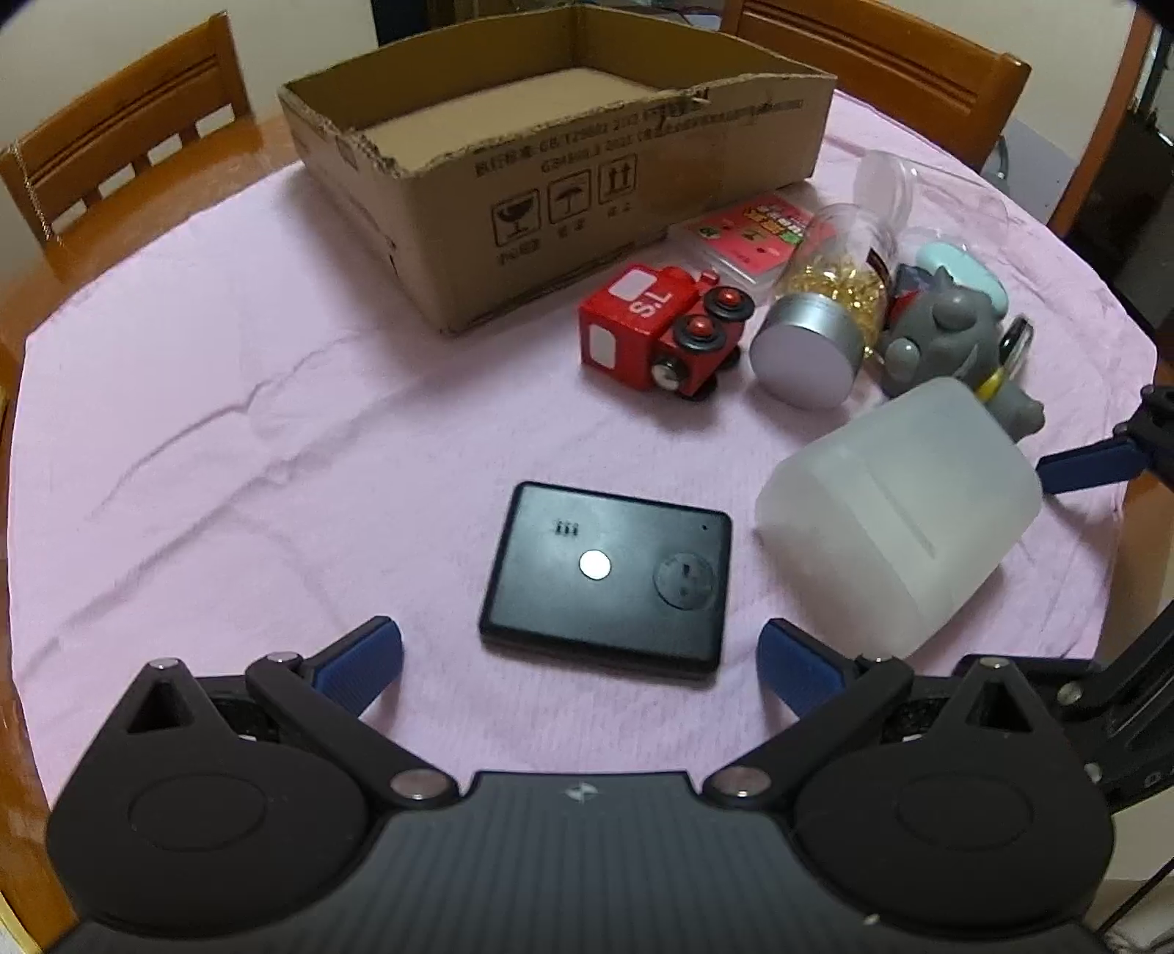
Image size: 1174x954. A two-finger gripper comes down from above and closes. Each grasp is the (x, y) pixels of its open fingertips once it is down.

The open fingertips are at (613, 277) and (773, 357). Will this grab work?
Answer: No

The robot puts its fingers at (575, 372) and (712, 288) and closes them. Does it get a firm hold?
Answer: Yes

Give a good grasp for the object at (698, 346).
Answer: [[565, 324], [712, 418]]

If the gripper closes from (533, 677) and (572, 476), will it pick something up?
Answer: Yes

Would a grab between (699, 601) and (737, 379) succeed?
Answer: No

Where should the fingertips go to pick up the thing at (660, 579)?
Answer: [[588, 704], [629, 473]]

